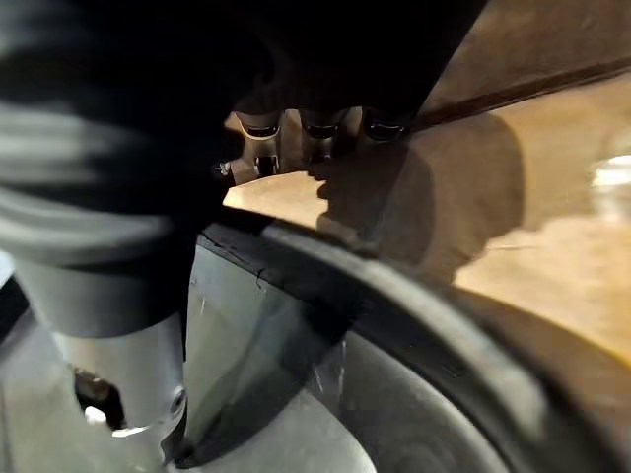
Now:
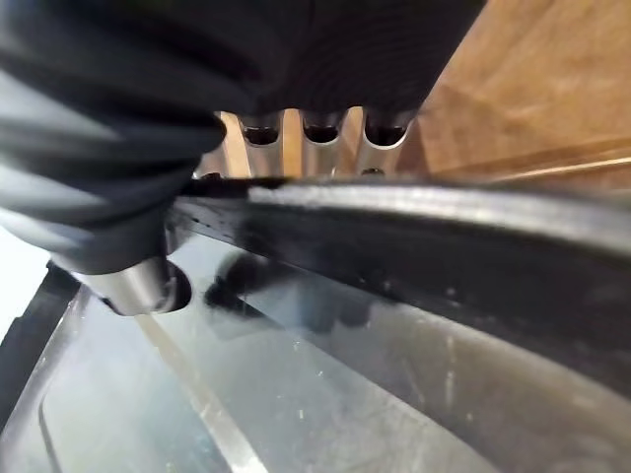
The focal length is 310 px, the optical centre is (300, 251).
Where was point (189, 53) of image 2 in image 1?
on the gripper
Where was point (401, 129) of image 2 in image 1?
on the gripper
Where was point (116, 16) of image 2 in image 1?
on the gripper
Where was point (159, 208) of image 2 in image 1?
on the gripper
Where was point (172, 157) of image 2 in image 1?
on the gripper
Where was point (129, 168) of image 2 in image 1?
on the gripper
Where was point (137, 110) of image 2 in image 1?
on the gripper
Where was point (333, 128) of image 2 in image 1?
on the gripper
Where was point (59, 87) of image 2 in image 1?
on the gripper
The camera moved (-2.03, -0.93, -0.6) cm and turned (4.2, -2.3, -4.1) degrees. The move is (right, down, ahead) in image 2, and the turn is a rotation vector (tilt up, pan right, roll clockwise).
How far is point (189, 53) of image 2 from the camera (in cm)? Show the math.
Same point in image 1: it moves with the camera, so can't triangulate
Depth ≈ 4.6 cm
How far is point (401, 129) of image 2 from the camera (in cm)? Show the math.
Same point in image 1: it moves with the camera, so can't triangulate
Depth ≈ 10.1 cm
